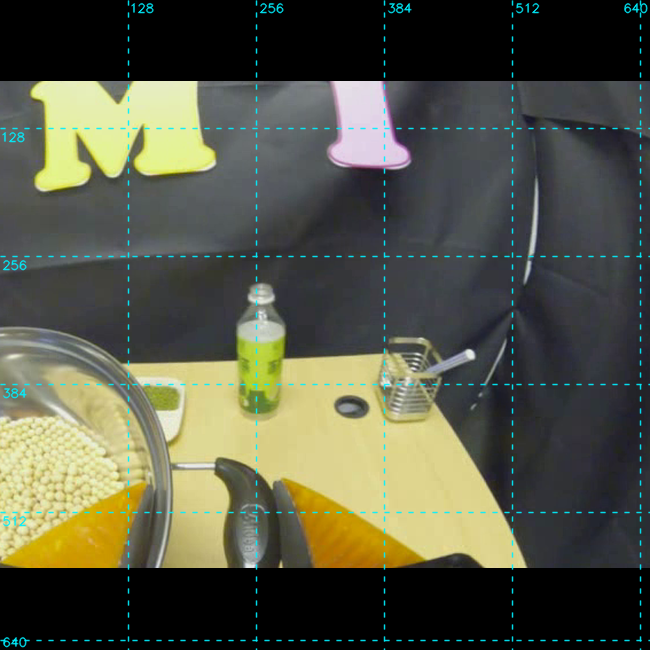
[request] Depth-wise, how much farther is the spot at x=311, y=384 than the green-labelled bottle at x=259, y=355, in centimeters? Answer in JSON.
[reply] {"answer_cm": 14.3}
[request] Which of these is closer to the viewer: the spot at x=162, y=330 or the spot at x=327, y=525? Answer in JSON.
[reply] {"answer": "spot at x=327, y=525"}
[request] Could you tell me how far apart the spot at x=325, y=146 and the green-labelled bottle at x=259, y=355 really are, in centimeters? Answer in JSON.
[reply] {"answer_cm": 47.2}
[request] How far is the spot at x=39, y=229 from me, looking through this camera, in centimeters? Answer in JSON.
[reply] {"answer_cm": 53.5}
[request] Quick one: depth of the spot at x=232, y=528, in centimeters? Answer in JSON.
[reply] {"answer_cm": 11.0}
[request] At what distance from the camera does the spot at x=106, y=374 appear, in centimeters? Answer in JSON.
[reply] {"answer_cm": 17.3}
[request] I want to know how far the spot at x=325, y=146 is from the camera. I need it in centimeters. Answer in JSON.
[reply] {"answer_cm": 63.6}
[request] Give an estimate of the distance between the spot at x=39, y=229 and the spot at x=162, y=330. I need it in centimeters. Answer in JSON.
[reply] {"answer_cm": 35.6}
